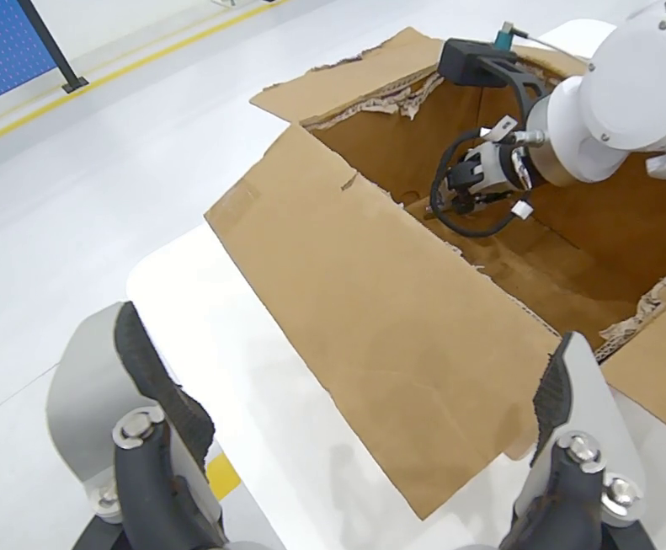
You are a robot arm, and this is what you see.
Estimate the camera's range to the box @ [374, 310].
24.9 centimetres.
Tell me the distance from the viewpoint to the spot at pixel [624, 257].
38.9 centimetres.
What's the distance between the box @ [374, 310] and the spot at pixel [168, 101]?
223.5 centimetres.
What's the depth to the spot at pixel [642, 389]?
18.1 centimetres.
